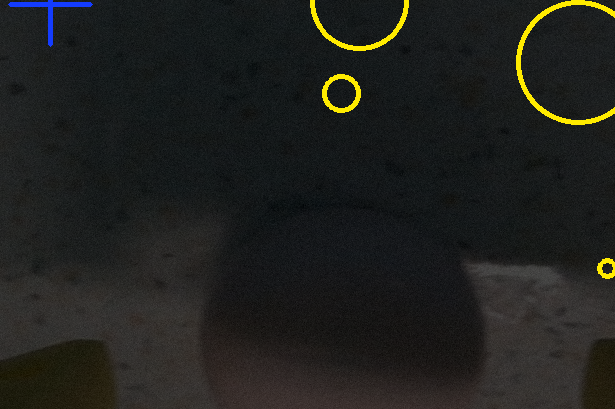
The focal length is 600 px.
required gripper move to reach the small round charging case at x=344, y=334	0 mm to the left, 4 mm up, 4 mm forward.
